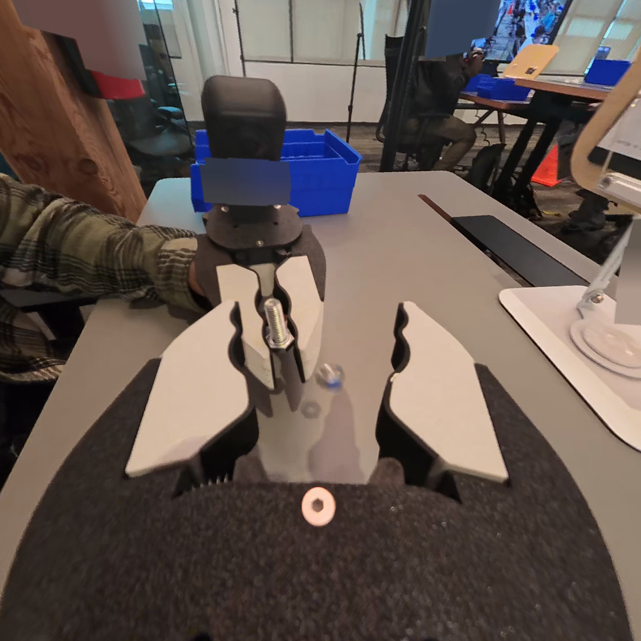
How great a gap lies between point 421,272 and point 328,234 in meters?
0.175

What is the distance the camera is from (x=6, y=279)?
1.008ft

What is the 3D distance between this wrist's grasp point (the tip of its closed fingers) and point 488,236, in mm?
498

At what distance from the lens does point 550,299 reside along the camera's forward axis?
37.3cm

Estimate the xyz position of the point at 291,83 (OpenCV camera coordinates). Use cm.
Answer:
(-43.5, -356.6, 405.4)

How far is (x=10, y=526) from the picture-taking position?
184mm

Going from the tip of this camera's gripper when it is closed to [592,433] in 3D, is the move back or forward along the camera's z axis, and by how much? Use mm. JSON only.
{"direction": "forward", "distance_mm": 104}

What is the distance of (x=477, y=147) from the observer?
3.881m

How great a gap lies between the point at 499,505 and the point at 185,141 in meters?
2.743

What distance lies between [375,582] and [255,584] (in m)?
0.018

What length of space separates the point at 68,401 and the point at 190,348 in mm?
250

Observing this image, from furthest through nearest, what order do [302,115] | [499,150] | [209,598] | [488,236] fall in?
[302,115] → [499,150] → [488,236] → [209,598]

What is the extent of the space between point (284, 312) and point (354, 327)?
0.143 m

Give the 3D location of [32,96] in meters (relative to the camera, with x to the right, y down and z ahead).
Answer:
(-0.535, -0.416, 0.500)

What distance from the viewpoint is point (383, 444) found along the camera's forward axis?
7.7cm

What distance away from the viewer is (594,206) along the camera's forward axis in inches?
79.31

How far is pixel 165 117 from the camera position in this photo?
211.8 cm

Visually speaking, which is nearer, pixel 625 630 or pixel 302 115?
pixel 625 630

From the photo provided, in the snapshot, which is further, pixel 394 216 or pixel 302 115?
pixel 302 115

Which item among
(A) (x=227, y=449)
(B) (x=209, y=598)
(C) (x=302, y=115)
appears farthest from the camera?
(C) (x=302, y=115)

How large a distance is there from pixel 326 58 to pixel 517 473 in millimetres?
5536

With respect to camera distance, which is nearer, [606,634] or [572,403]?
[606,634]

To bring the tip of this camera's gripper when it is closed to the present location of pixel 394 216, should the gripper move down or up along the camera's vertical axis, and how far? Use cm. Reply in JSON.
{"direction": "up", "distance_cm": 20.0}

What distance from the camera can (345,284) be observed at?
1.260 feet

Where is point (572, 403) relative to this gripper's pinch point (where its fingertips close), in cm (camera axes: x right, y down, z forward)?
(25.1, 9.2, 12.5)

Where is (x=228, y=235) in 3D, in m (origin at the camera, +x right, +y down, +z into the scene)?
(-0.067, -0.063, 0.197)

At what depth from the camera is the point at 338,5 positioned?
143.67 inches
